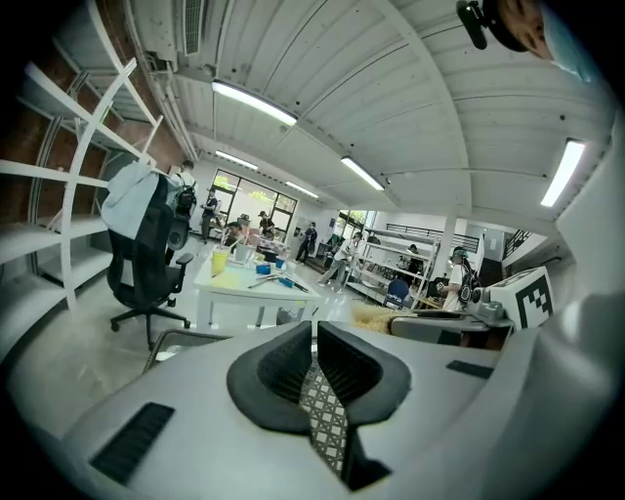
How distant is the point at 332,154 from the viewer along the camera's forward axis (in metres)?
2.743

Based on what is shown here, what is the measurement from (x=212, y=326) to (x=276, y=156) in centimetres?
390.2

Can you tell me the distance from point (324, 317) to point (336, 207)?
151.38 inches

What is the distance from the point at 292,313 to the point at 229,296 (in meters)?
0.801

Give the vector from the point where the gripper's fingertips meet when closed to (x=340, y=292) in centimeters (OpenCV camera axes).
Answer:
(66.0, 100.7, 334.1)

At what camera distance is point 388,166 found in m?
2.487

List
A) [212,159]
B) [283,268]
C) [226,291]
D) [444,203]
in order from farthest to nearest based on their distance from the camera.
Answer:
1. [212,159]
2. [444,203]
3. [283,268]
4. [226,291]

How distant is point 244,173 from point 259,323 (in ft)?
15.579

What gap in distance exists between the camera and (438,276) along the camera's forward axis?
2.572m

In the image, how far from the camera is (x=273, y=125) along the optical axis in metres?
2.224

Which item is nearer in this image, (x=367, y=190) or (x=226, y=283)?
(x=226, y=283)

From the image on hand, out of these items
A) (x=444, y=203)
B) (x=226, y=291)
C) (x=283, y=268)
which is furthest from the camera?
(x=444, y=203)

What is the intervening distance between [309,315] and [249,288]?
1.169 ft

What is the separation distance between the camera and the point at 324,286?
3.592 meters

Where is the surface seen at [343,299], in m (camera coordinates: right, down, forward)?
(0.663, 1.100, 3.067)

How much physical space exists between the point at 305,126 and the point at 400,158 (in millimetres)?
1713

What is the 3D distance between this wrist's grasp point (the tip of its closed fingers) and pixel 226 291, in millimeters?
554

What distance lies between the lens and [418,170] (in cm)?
218.8

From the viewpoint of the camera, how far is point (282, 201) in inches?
190.82

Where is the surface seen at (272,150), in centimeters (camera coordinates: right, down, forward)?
(-97.8, -241.6, 317.0)

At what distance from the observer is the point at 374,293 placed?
3.342 m

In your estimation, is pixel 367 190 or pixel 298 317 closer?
pixel 298 317

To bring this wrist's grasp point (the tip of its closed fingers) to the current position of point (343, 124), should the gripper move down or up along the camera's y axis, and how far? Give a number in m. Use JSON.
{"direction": "up", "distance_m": 1.969}

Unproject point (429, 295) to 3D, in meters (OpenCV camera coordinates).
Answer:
(2.404, 0.965, 2.503)

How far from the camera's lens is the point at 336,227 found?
16.297 ft

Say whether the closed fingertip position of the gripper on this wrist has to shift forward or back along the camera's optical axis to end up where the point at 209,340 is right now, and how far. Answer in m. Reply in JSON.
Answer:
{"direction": "forward", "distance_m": 0.257}

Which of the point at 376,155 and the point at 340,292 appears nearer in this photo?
the point at 376,155
